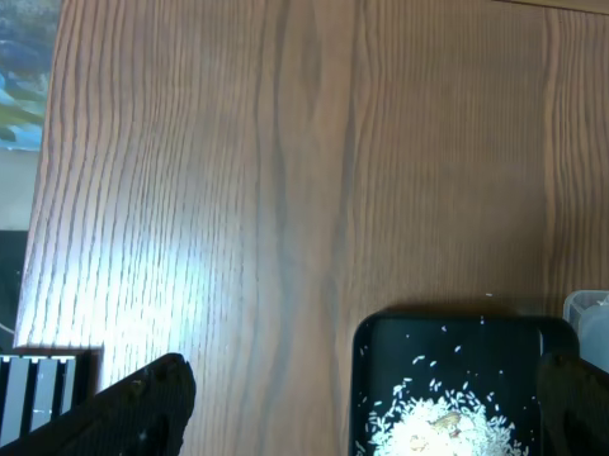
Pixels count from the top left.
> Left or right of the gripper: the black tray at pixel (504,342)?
right
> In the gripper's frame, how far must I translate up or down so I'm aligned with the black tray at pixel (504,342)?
down 183 mm
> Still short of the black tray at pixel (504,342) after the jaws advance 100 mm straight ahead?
yes
